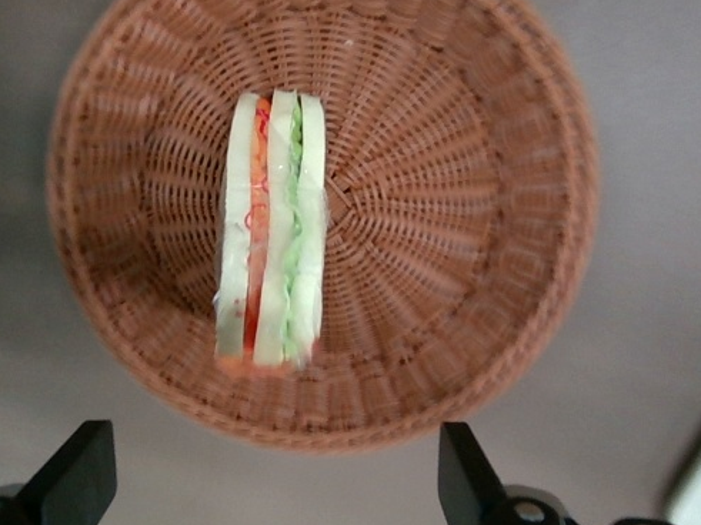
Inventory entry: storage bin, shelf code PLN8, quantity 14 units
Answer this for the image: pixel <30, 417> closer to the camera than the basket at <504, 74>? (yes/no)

No.

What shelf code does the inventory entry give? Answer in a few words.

Shelf code PLN8

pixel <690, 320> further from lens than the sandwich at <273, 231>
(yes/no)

Yes.

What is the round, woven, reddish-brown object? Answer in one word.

Basket

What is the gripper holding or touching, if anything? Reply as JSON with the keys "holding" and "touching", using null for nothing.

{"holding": null, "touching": null}

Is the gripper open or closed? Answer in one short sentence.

The gripper is open.

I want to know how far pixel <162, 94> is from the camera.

0.315 m, roughly.

